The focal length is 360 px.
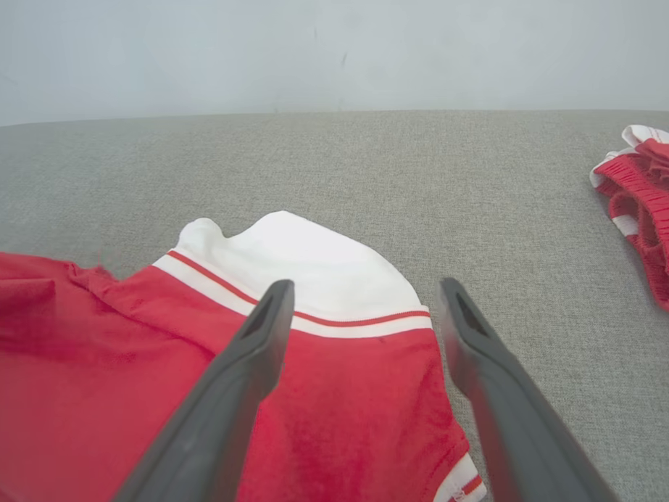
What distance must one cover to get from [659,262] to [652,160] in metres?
0.072

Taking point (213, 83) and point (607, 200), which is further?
point (213, 83)

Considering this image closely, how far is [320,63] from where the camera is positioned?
51.8 cm

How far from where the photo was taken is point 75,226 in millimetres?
306

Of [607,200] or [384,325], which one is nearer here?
[384,325]

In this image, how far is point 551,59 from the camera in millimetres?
439

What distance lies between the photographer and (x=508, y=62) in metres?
0.456

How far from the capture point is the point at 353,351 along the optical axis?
187 mm

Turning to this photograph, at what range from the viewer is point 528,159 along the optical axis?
289 mm

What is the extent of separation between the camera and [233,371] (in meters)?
0.079

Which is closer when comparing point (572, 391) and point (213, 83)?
point (572, 391)

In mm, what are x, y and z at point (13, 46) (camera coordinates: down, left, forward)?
(-314, 492, 599)

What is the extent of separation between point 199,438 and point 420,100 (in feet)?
1.769

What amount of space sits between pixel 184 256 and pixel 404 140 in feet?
0.720

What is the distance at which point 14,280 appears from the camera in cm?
24.3

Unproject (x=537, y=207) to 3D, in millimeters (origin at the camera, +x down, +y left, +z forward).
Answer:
(-33, -149, 248)

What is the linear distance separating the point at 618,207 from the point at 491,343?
224 millimetres

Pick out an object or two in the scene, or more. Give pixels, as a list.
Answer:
- white band (304,270)
